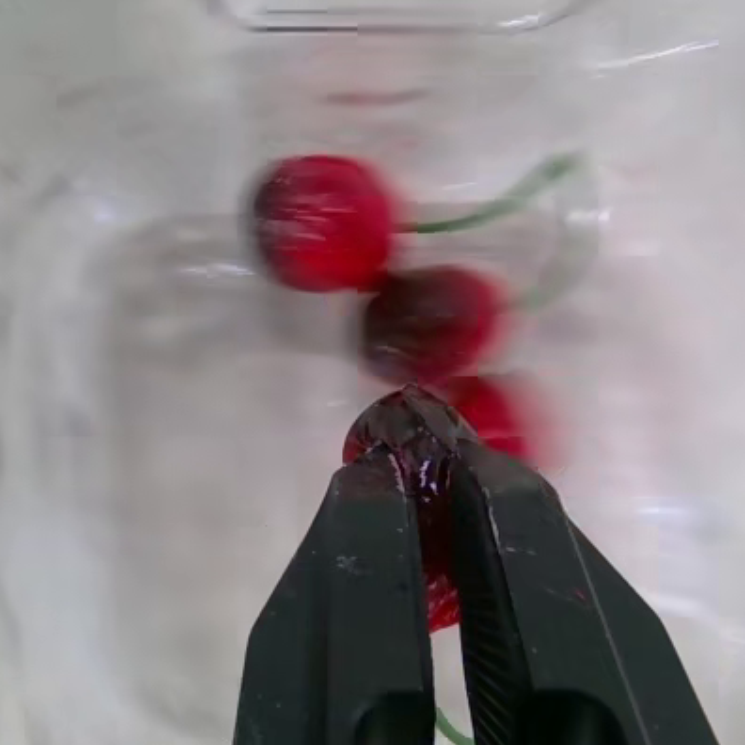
**Question:** Before I pick it up, is the cherry at (322,207) wider than 3 inches?
[A] No
[B] Yes
**Answer:** A

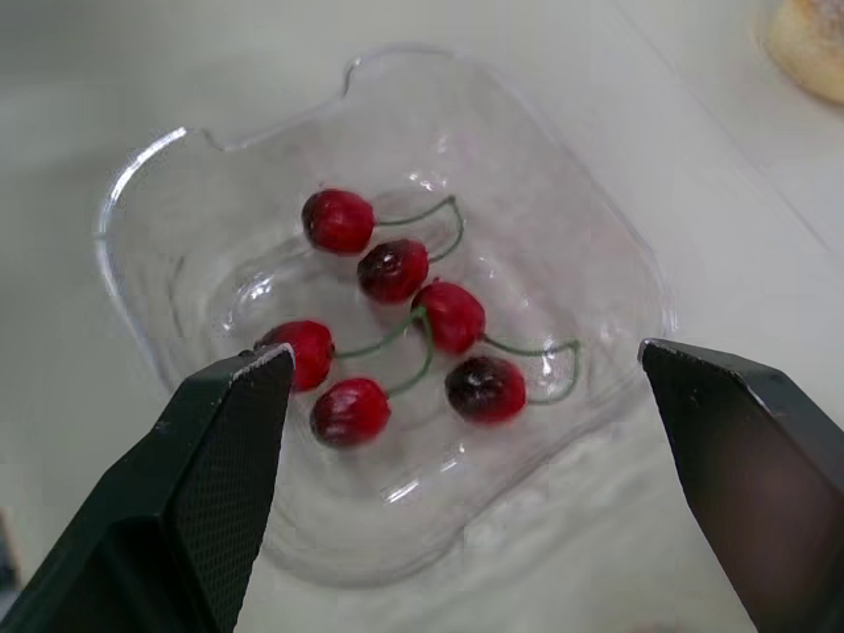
**Question:** Before I pick it up, is the dark red cherry at (484,388) wider than 0.6 inches?
[A] Yes
[B] No
**Answer:** A

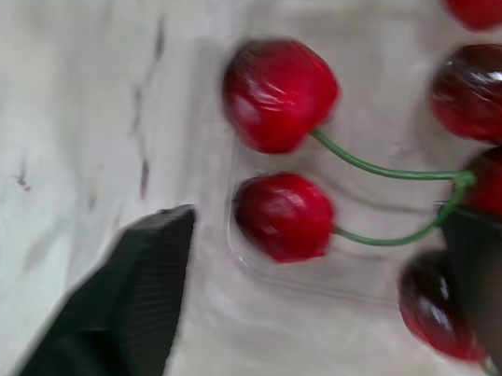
**Question:** Before I pick it up, is the red cherry at (280,87) wider than 0.5 inches?
[A] No
[B] Yes
**Answer:** B

